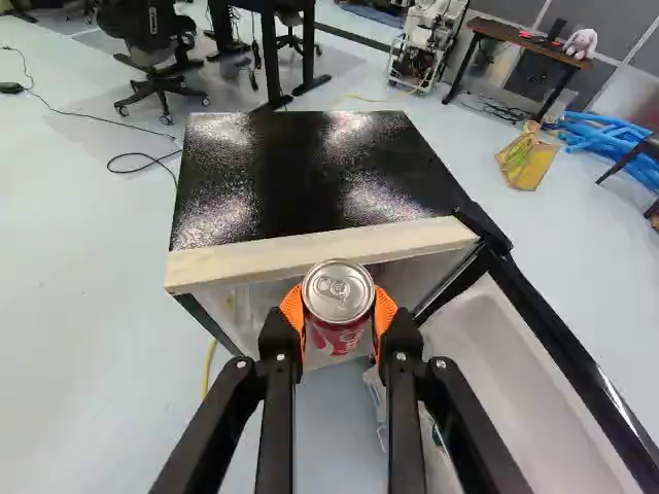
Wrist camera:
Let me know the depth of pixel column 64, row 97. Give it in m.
1.81 meters
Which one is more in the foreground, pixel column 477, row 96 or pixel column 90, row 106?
Pixel column 90, row 106
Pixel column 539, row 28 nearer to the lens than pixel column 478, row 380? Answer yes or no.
No
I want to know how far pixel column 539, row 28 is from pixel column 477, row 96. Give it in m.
0.73 meters
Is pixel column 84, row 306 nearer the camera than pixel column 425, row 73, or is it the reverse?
Pixel column 84, row 306
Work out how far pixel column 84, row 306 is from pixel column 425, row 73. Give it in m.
3.23 meters
